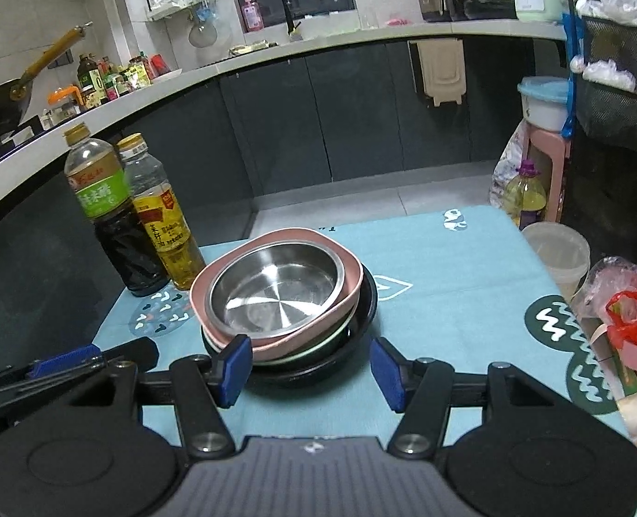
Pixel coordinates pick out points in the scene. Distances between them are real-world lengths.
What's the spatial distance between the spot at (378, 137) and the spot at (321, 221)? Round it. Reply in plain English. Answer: The actual distance between the spot at (378, 137) and the spot at (321, 221) is close to 18 in.
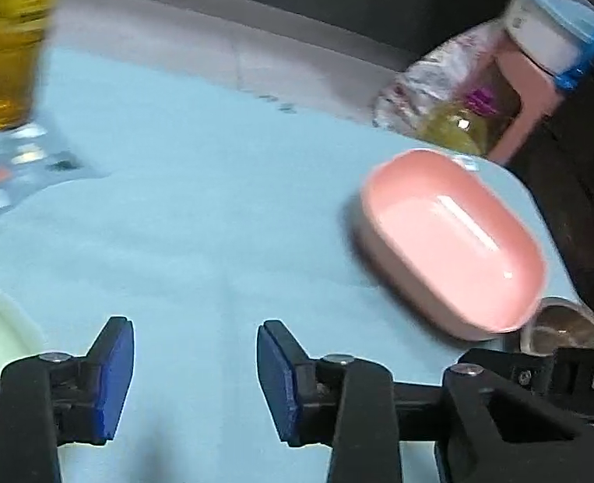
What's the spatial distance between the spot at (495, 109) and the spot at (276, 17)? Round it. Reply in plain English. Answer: The actual distance between the spot at (495, 109) and the spot at (276, 17) is close to 27 in.
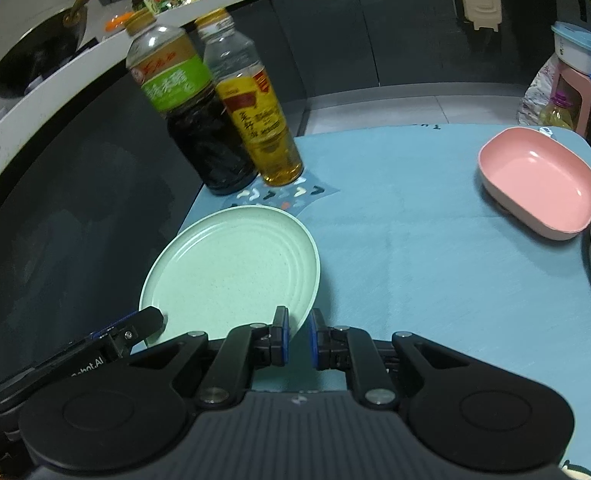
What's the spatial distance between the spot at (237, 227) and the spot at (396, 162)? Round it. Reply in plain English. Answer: The actual distance between the spot at (237, 227) and the spot at (396, 162) is close to 8 in.
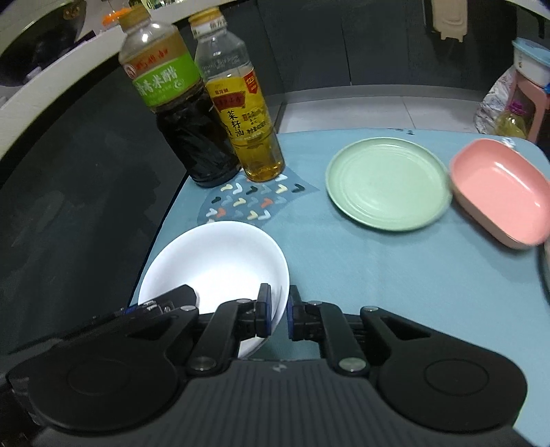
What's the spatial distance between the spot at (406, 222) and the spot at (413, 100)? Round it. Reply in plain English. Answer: The actual distance between the spot at (406, 222) and the spot at (413, 100) is close to 52 in.
